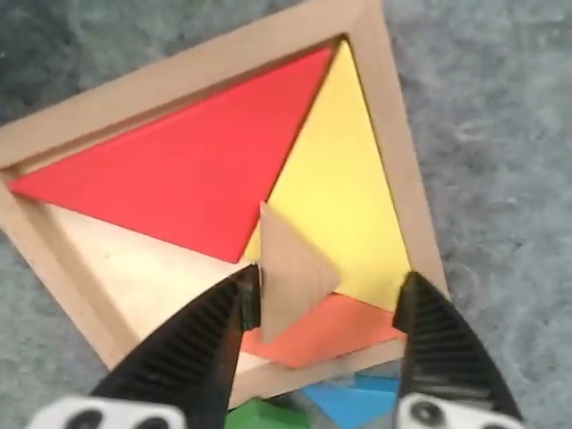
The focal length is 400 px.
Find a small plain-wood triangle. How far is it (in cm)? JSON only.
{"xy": [298, 276], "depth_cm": 12.3}
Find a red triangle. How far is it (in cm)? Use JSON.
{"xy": [185, 179], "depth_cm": 11.5}
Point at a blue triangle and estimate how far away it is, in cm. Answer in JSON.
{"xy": [352, 406], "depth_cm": 15.9}
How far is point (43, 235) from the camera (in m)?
0.118
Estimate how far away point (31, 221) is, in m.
0.116
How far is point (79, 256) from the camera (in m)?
0.127
